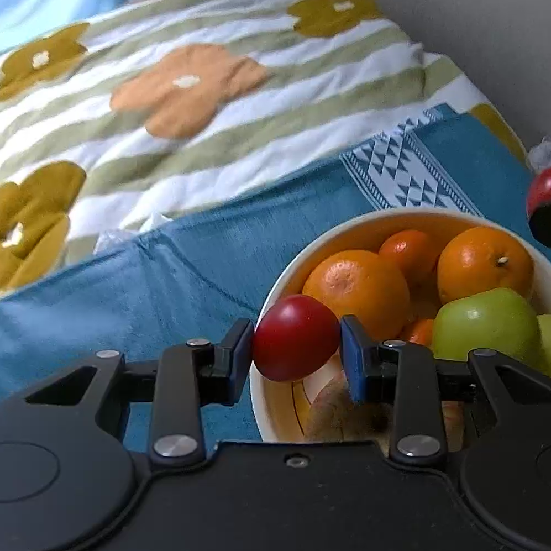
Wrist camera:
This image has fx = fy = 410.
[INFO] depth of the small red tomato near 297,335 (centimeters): 13.7
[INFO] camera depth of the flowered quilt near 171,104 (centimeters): 68.0
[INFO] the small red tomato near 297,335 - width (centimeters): 3.3
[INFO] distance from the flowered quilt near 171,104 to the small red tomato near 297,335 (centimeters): 64.4
